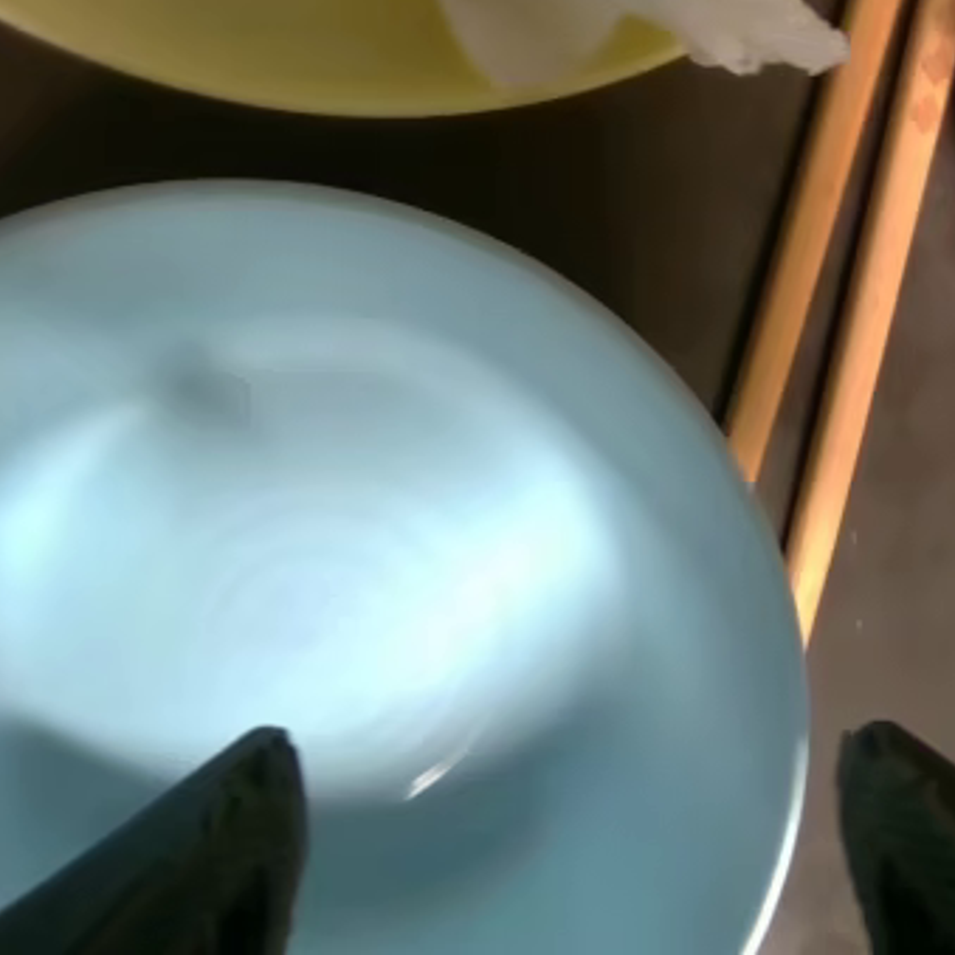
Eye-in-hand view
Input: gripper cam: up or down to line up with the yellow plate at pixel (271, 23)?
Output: Direction: up.
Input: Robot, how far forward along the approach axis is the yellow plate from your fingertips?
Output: Roughly 0.062 m.
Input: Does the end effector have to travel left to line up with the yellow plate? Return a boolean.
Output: true
